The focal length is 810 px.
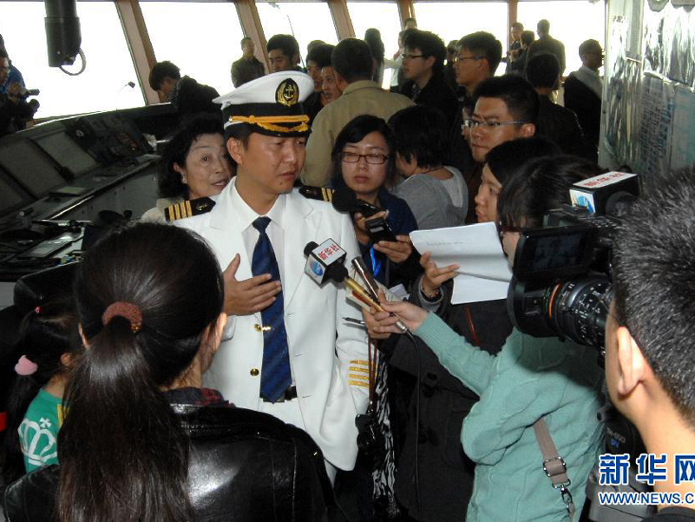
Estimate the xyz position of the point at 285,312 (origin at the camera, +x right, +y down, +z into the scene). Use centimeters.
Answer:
(-17, 14, 224)

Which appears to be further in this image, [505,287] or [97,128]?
[97,128]

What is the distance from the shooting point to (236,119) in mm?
2357

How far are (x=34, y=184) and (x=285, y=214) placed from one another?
2888 mm

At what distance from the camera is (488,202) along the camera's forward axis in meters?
2.14

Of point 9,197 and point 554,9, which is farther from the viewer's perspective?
point 554,9

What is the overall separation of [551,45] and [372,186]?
5.42 m

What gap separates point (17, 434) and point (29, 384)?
16 cm

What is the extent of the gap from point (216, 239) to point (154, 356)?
1021 millimetres

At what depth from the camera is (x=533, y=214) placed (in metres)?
1.67

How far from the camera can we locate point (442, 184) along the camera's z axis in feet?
10.5

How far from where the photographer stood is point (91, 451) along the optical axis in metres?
1.21

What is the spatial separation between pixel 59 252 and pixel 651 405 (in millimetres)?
3001

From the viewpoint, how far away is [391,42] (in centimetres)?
1337

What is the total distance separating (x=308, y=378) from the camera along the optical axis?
2198 mm

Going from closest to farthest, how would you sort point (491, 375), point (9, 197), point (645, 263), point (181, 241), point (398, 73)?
point (645, 263) < point (181, 241) < point (491, 375) < point (9, 197) < point (398, 73)

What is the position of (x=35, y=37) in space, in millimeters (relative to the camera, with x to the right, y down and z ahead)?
(-3426, -2446, 8910)

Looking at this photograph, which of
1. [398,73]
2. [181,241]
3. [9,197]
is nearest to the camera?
[181,241]

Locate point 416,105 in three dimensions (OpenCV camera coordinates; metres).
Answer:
(0.29, -0.66, 3.43)

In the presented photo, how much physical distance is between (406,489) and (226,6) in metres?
10.4

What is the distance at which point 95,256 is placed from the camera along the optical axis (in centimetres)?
133

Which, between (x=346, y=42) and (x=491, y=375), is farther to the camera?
(x=346, y=42)

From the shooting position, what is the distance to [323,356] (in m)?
2.24
